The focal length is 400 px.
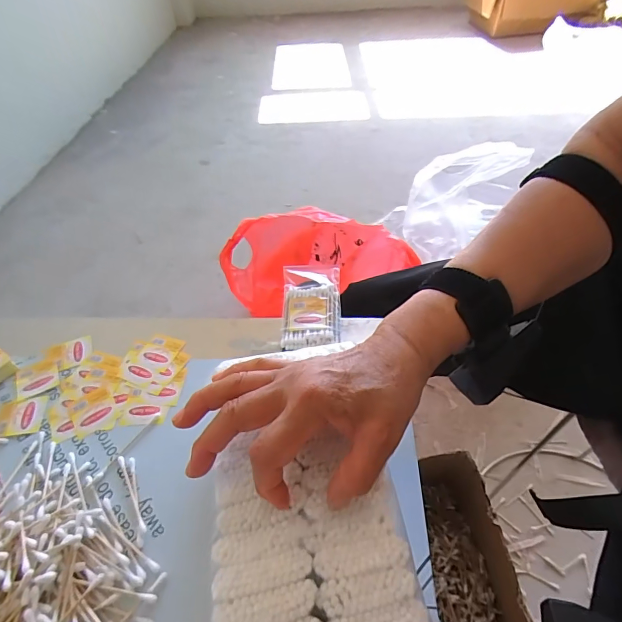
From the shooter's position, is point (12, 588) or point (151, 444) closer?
point (12, 588)

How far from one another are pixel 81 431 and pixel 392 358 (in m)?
0.299

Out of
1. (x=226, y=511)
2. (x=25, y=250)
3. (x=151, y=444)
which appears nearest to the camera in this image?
(x=226, y=511)

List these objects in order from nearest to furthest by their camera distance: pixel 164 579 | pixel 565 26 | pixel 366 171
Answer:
pixel 164 579 < pixel 366 171 < pixel 565 26

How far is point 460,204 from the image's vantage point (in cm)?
95.8

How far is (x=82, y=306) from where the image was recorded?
1.125 meters

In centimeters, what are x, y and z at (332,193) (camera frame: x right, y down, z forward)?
(7.9, -43.9, 149.5)

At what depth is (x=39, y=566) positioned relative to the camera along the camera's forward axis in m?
0.273

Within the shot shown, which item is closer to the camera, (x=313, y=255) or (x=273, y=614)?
(x=273, y=614)

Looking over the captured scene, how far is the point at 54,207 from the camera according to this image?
4.673 feet

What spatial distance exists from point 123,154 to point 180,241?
2.196 ft

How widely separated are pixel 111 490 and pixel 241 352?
0.167m

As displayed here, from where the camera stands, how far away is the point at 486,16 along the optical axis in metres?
2.212

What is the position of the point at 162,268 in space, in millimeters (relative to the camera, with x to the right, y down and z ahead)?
(-457, -129, 1227)

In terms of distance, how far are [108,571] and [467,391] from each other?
0.944 ft

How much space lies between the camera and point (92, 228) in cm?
133.8

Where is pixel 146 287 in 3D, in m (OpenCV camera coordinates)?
(-0.487, -0.070, 1.182)

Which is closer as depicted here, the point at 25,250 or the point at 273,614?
the point at 273,614

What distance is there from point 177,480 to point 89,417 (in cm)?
11.4

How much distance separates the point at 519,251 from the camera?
262 mm

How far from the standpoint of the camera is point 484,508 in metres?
0.570

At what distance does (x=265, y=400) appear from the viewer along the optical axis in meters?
0.248

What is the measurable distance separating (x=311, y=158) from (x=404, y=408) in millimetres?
1503
